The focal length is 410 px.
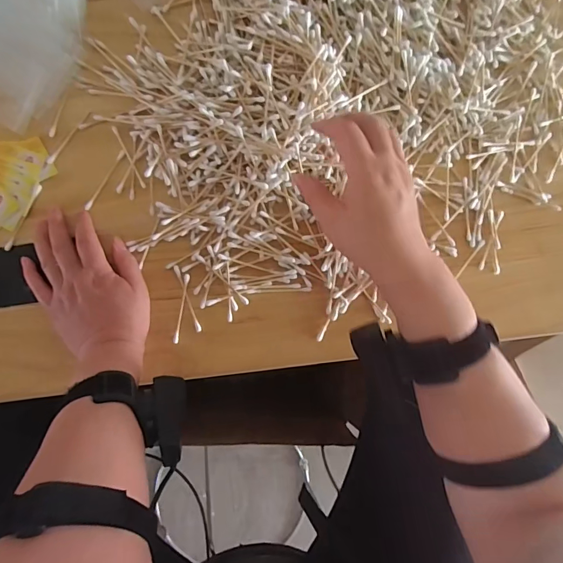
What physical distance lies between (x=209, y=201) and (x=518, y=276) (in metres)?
0.365

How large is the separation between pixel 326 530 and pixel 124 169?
1.640ft

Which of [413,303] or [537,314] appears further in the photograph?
[537,314]

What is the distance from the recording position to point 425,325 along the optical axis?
0.328m

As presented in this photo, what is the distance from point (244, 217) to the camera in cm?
42.9

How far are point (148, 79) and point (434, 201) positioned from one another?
13.04 inches

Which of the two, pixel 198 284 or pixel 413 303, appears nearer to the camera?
pixel 413 303

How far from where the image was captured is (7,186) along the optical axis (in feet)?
1.289

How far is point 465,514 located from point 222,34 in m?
0.497

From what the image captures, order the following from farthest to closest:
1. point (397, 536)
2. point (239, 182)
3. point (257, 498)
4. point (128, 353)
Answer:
point (257, 498), point (397, 536), point (239, 182), point (128, 353)

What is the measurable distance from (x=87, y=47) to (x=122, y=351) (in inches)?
12.15

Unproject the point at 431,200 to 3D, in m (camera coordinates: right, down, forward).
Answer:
(0.165, -0.091, 0.471)

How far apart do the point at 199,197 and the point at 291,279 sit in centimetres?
13.1

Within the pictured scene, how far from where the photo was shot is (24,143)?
0.402 m

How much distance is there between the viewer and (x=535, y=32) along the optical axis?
49.1 centimetres

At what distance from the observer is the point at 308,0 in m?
0.427

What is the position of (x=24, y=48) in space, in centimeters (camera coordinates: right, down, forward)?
(-25.5, -23.0, 38.7)

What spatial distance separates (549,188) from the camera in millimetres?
501

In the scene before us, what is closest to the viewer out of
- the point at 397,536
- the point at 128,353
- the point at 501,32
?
the point at 128,353

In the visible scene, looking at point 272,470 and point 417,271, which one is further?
point 272,470

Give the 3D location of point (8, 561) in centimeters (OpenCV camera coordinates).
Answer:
(-13.2, 13.5, 19.2)

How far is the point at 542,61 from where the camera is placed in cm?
49.0

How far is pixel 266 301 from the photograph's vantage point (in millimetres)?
446
